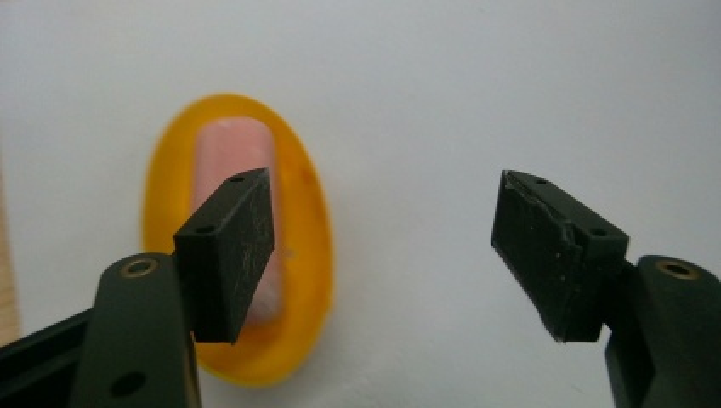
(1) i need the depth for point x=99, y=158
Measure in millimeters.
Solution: 211 mm.
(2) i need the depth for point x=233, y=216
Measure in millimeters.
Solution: 82 mm.
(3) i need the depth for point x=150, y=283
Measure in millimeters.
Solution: 70 mm.
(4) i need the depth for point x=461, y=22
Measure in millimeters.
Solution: 308 mm.
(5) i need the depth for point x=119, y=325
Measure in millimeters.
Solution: 60 mm.
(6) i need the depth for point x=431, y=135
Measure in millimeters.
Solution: 249 mm.
